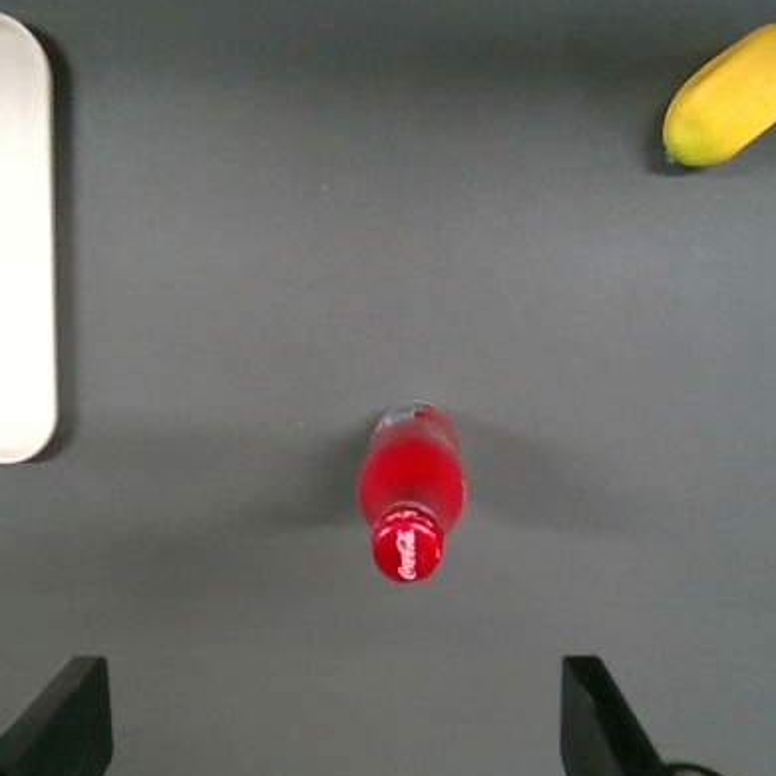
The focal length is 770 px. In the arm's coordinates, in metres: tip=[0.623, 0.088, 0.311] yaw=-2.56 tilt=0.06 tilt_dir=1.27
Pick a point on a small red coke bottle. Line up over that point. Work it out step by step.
Small red coke bottle: at (412, 474)
Where the gripper would land: (381, 424)
Gap right in the image ≈ 0.017 m
Gap up in the image ≈ -0.007 m
Image right, in the arm's axes = (cos(yaw), sin(yaw)) = (cos(-2.56), sin(-2.56)) = (-0.836, -0.549)
Image up, in the arm's axes = (-sin(yaw), cos(yaw)) = (0.549, -0.836)
Move = gap right × image right + gap up × image up = 0.017 × (-0.836, -0.549) + (-0.007) × (0.549, -0.836) = (-0.018, -0.003) m
Target = tip + move = (0.623, 0.088) + (-0.018, -0.003) = (0.605, 0.085) m
Distance to move = √((-0.018)² + (-0.003)²) = 0.018 m
Lined up before moving (within 0.02 m)? 0.018 < 0.02, so yes
